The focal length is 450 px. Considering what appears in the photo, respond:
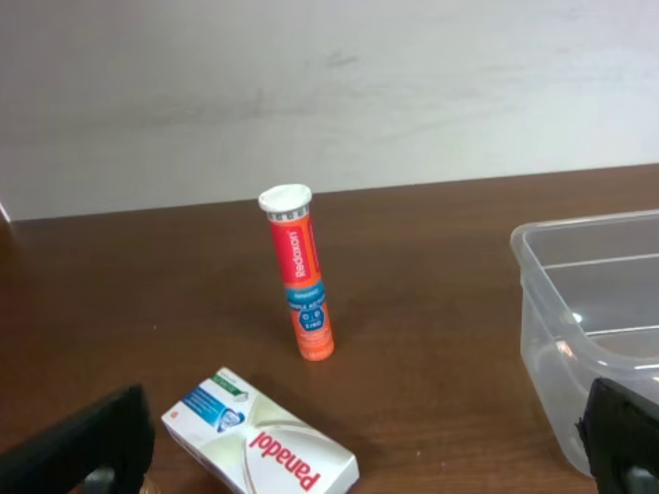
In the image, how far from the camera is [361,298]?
1.333 ft

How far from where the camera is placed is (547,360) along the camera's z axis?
257 mm

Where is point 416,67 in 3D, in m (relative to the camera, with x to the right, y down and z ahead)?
(0.108, -0.220, 0.539)

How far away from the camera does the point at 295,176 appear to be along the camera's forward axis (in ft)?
2.050

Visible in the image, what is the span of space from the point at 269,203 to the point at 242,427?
136mm

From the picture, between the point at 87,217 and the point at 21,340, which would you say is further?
the point at 87,217

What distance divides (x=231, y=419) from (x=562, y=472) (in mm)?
195

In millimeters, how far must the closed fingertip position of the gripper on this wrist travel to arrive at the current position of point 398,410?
216

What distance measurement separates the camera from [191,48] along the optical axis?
55.6cm

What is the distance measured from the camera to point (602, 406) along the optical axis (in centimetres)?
8.3

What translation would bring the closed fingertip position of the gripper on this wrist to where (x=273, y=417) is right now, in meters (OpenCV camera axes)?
(-0.041, 0.069, 0.177)

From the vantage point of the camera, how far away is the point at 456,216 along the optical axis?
51.7cm

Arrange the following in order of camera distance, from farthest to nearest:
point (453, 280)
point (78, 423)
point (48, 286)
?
point (48, 286) > point (453, 280) > point (78, 423)

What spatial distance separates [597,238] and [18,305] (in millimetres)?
541

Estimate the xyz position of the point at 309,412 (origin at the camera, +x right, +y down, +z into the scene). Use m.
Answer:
(-0.013, 0.112, 0.305)

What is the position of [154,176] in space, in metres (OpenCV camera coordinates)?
(-0.242, -0.099, 0.645)

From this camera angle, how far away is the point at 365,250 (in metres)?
0.478

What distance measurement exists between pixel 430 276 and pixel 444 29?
30.4 cm

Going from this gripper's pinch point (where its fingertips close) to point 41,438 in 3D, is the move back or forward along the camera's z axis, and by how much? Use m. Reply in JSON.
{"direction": "back", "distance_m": 0.020}

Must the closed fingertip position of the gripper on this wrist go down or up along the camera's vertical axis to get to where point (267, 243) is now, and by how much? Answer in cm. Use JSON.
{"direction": "up", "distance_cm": 3.8}

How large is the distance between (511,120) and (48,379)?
564mm

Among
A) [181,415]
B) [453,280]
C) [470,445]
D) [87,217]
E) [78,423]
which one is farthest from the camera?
[87,217]

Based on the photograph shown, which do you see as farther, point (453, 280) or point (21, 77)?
point (21, 77)

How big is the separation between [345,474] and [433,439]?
0.064 m

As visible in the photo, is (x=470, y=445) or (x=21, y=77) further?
(x=21, y=77)

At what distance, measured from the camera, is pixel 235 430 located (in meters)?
0.269

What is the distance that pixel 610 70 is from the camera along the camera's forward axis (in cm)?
51.6
